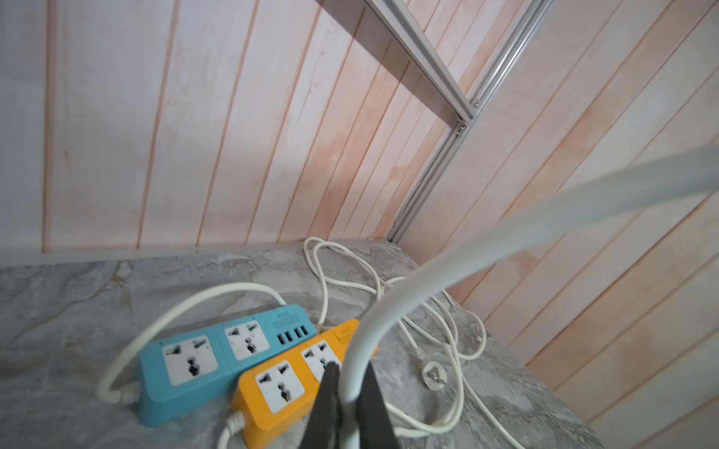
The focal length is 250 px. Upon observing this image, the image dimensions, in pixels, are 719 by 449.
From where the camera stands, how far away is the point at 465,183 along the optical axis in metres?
0.68

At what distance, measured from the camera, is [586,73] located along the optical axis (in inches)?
21.04

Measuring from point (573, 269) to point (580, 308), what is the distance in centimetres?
7.8

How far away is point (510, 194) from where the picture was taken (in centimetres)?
61.8

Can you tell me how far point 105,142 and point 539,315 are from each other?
806 millimetres

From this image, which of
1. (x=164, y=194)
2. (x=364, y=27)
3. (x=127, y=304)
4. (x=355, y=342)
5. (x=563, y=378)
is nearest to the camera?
(x=355, y=342)

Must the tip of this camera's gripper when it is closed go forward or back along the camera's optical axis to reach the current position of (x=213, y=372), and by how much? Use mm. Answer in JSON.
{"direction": "forward", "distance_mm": 113}

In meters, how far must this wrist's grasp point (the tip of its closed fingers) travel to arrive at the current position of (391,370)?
0.29

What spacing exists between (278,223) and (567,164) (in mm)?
631

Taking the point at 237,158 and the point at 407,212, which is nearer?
the point at 237,158

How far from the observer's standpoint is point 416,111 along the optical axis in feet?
1.81

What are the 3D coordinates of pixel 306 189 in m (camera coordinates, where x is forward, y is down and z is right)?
(0.469, -0.069, -0.087)

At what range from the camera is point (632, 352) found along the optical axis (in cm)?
49.6

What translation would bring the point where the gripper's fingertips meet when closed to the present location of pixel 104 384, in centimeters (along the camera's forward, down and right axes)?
(6.9, 4.4, -16.3)

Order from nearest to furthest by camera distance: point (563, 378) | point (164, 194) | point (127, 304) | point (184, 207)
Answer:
point (127, 304)
point (164, 194)
point (184, 207)
point (563, 378)

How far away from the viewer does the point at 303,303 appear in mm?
365

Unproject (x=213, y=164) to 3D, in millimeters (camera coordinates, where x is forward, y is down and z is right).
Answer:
(336, -82, -186)

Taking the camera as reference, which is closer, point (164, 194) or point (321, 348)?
point (321, 348)

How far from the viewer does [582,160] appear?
54.0cm

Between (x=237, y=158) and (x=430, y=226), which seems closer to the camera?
(x=237, y=158)

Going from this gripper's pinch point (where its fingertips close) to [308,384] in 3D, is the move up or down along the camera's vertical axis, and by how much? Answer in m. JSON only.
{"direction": "down", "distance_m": 0.084}

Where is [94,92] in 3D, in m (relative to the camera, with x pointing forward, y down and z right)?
(0.232, -0.119, -0.238)

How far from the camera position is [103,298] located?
24.1cm

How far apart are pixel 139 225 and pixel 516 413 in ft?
2.01

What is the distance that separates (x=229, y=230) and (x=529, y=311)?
2.202ft

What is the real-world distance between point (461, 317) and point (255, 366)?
1.608 ft

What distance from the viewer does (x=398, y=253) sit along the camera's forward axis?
698 mm
